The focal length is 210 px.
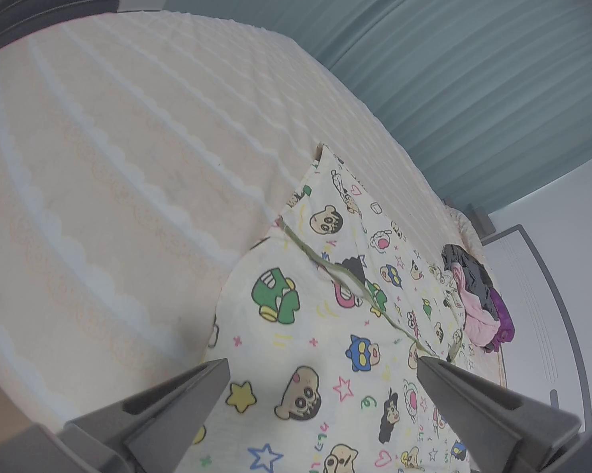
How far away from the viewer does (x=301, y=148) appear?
32.5 cm

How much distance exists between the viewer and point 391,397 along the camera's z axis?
0.584 ft

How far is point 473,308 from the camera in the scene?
462mm

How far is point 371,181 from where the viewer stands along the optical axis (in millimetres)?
453

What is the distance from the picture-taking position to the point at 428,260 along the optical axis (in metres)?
0.461

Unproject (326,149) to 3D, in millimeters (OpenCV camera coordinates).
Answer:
(46, -140, 319)

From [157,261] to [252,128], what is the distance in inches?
8.72

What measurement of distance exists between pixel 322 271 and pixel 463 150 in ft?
5.488

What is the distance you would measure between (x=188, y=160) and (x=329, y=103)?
1.827 feet

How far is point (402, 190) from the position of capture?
608mm

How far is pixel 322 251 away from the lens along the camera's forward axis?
8.52 inches

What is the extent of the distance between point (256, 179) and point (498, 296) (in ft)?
2.808

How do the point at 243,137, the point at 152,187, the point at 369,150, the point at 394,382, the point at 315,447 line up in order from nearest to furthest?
the point at 315,447, the point at 152,187, the point at 394,382, the point at 243,137, the point at 369,150

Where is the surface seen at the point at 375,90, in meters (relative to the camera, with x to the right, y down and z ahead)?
(0.497, -0.999, 1.179)

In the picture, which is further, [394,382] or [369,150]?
[369,150]

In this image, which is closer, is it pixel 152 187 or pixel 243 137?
pixel 152 187

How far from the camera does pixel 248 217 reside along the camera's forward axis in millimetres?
198

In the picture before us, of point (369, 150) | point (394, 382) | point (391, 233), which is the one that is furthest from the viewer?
point (369, 150)

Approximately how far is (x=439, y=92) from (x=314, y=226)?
1530mm

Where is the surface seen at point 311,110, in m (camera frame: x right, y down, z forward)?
(0.029, -0.298, 0.450)

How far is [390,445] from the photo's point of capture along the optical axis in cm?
13.9

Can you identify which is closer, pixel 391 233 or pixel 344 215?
pixel 344 215

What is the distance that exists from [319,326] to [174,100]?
1.006 ft
